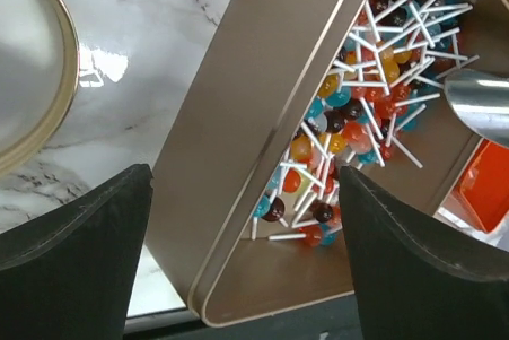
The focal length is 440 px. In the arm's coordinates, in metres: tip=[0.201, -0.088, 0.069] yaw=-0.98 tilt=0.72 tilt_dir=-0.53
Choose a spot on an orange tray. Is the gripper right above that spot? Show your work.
Orange tray: at (498, 175)
Where the gripper would land: (160, 103)
Offset right in the image ≈ 0.359 m
Offset up in the image ≈ -0.215 m
Image right, in the arm's axes = (cos(yaw), sin(yaw)) = (cos(-0.98), sin(-0.98)) = (0.557, -0.830)
Image up, in the arm's axes = (-sin(yaw), cos(yaw)) = (0.830, 0.557)
Move = offset right * image right + offset up * image up = 0.359 * (0.557, -0.830) + (-0.215) * (0.830, 0.557) = (0.022, -0.418) m
Goal = tip + move = (0.201, -0.088) + (0.022, -0.418) = (0.223, -0.506) m
Distance to move = sqrt(0.022^2 + (-0.418)^2) = 0.419 m
Lined up (within 0.02 m)? 0.419 >= 0.02, so no
